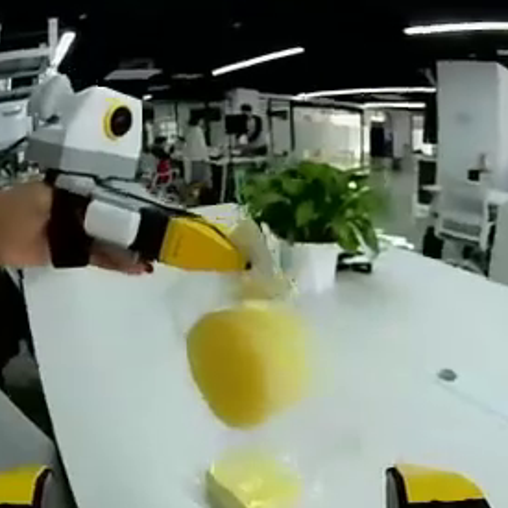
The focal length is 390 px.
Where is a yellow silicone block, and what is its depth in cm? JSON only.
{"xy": [248, 361], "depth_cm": 21.5}
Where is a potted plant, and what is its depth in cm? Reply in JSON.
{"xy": [318, 207], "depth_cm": 83.7}
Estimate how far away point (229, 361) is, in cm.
22.1
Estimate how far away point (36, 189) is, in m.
0.239
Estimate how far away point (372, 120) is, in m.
5.123
